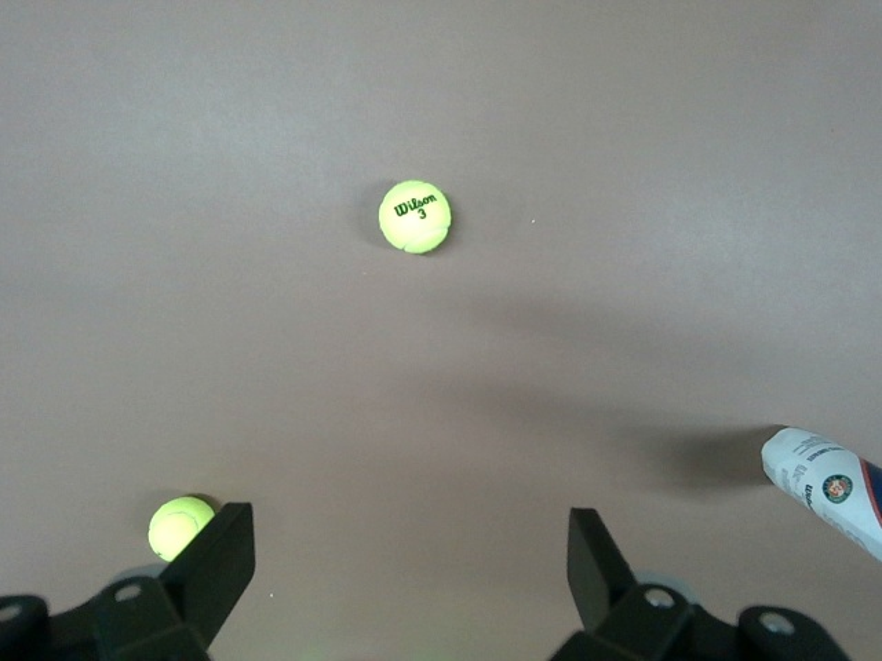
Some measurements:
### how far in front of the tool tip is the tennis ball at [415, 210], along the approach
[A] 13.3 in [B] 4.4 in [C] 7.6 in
A

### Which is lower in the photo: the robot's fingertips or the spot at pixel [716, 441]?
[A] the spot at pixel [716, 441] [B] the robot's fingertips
B

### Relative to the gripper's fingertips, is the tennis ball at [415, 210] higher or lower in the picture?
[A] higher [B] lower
A

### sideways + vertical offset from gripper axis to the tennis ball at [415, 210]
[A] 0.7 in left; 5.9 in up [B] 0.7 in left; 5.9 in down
A

